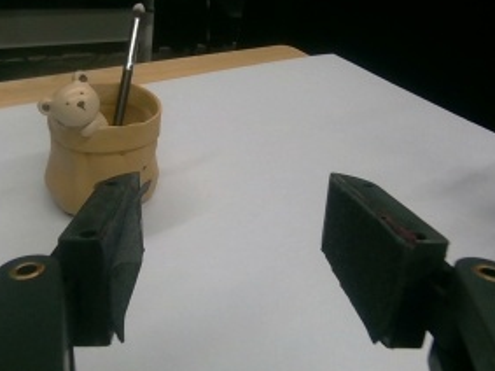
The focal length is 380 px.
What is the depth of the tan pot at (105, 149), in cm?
25.4
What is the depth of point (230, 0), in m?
2.077
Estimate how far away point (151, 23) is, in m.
1.745
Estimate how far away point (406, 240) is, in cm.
7.1
